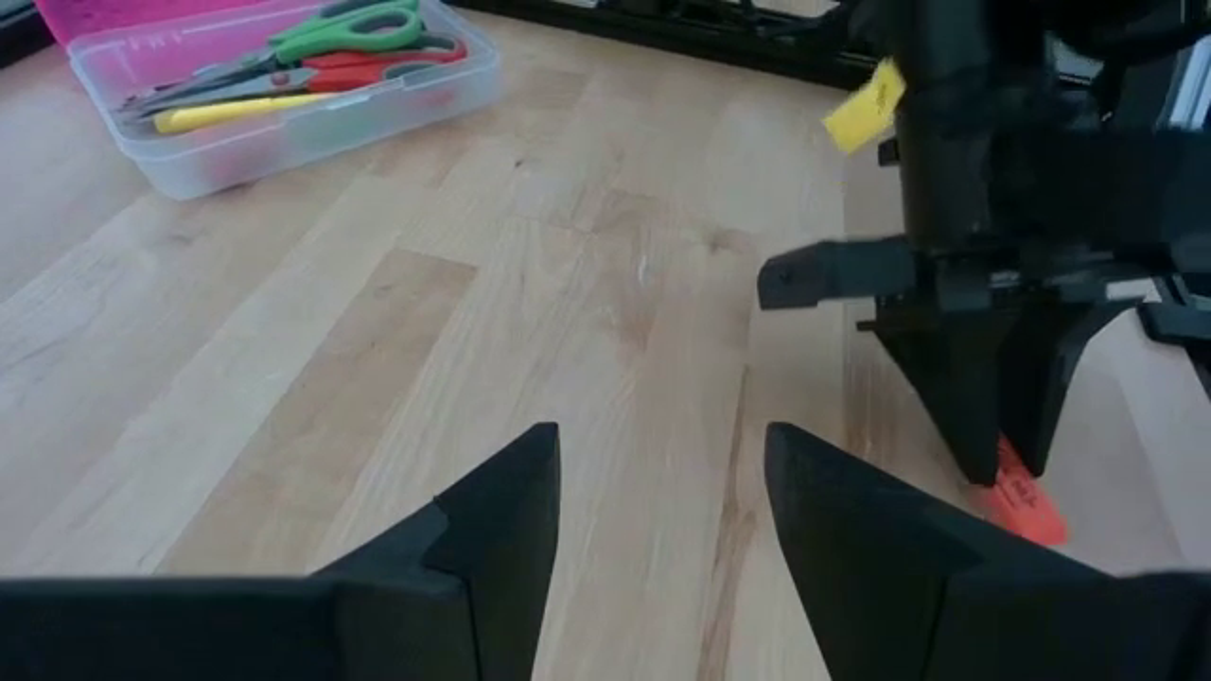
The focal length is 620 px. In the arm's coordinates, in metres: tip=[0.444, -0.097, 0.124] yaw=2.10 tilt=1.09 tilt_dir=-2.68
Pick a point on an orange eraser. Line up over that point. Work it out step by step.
Orange eraser: pixel (1015, 500)
Spot straight below the gripper: (593, 656)
Offset right in the picture ≈ 0.162 m
Offset up in the picture ≈ 0.056 m
Picture right, in the arm's axes = (cos(yaw), sin(yaw)) = (cos(2.10), sin(2.10)) = (-0.505, 0.863)
Picture up, in the arm's axes = (-sin(yaw), cos(yaw)) = (-0.863, -0.505)
Move = offset right × picture right + offset up × picture up = 0.162 × (-0.505, 0.863) + 0.056 × (-0.863, -0.505) = (-0.130, 0.112) m
Target = tip + move = (0.444, -0.097) + (-0.130, 0.112) = (0.314, 0.015) m
Length of the move = √((-0.130)² + 0.112²) = 0.172 m
Lined up already (within 0.02 m)? 0.172 ≥ 0.02, so no
